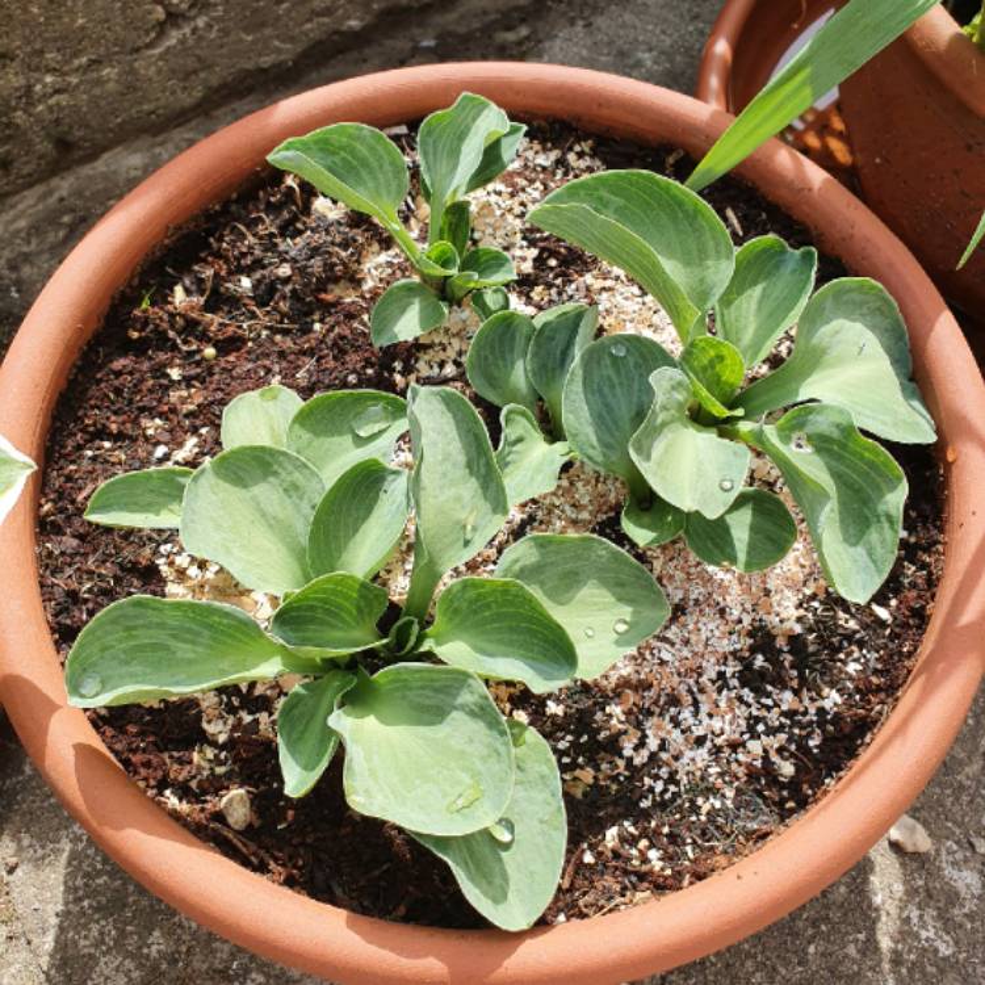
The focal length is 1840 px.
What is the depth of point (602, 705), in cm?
61.7
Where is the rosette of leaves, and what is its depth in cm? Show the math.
Pixel: (360, 638)
Endpoints: (145, 470), (565, 822)
Size in the image = sqrt((565 - 145)**2 + (822 - 470)**2) = 548 px
Actual size ~ 16.7 cm
Depth = focal length * actual size / size in the image = 1840 * 16.7 / 548 = 56.1 cm
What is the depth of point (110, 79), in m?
0.809
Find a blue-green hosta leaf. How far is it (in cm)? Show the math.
Pixel: (168, 653)
Endpoints: (66, 663), (284, 648)
Size in the image = sqrt((284 - 66)**2 + (663 - 648)**2) = 219 px
Actual size ~ 6.6 cm
Depth = focal length * actual size / size in the image = 1840 * 6.6 / 219 = 55.5 cm
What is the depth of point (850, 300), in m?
0.625
